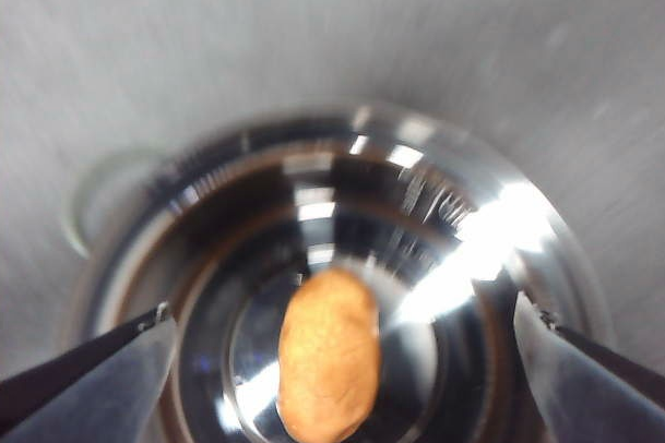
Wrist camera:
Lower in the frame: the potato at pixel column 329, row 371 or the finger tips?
the potato at pixel column 329, row 371
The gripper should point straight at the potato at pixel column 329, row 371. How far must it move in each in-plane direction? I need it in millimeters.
left by 9 mm, down by 79 mm
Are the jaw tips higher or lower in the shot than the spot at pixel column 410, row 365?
higher
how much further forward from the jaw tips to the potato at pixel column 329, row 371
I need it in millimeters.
79 mm
